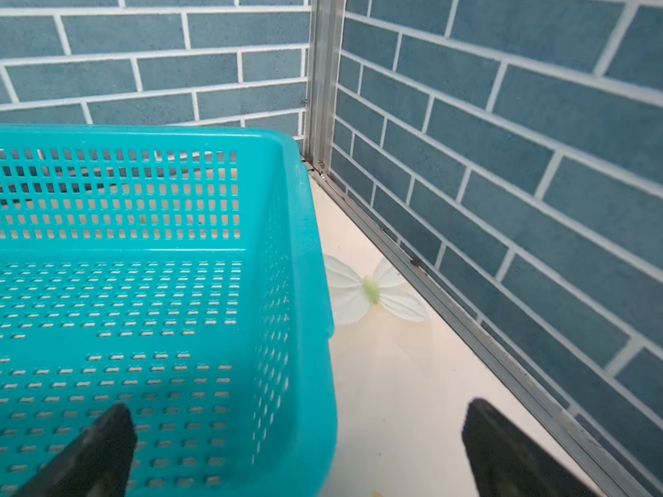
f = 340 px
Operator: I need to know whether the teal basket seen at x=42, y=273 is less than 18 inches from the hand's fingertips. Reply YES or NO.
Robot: YES
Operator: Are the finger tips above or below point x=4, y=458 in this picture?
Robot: above
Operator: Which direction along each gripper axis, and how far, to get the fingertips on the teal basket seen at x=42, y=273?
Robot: 8.6 inches left, then 3.3 inches down, then 7.2 inches forward
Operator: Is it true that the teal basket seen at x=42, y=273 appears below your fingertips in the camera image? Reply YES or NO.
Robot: NO
